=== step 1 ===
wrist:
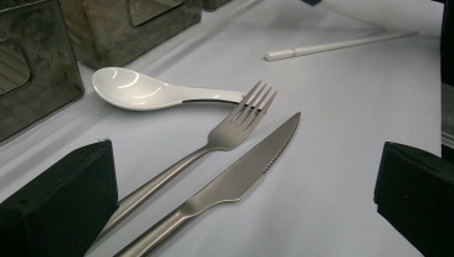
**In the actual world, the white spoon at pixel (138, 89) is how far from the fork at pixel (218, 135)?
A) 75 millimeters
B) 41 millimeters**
A

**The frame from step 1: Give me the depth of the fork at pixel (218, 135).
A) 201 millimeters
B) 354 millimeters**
A

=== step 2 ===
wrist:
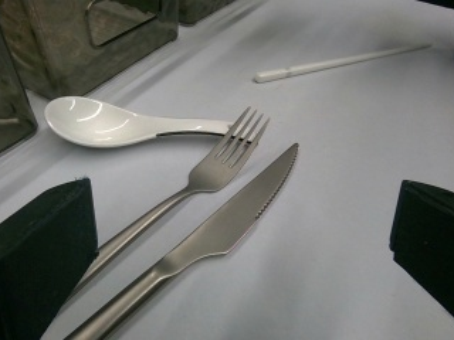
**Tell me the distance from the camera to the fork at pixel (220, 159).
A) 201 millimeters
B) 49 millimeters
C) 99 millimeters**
A

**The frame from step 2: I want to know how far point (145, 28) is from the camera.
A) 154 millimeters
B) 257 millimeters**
B

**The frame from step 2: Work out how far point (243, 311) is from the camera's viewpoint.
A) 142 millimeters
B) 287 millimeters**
A

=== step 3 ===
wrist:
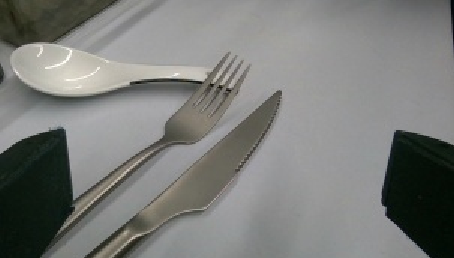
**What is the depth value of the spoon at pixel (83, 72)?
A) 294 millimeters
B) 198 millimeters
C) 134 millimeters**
B

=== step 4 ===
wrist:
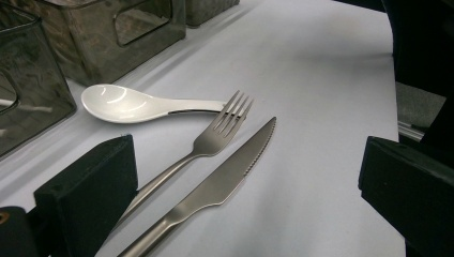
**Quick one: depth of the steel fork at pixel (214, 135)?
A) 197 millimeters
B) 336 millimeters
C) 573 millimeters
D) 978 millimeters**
A

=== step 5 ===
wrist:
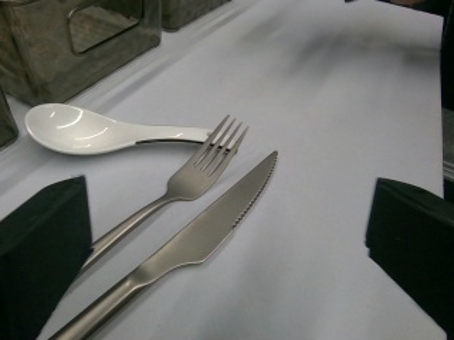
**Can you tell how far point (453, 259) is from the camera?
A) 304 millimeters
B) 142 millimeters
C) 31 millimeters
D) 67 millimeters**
D

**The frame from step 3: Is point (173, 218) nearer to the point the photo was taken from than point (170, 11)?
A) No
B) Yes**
B

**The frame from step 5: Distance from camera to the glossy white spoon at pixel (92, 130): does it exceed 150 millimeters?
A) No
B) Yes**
B

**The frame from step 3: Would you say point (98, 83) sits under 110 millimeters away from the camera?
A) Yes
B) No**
B

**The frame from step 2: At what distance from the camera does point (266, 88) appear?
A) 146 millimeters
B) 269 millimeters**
B

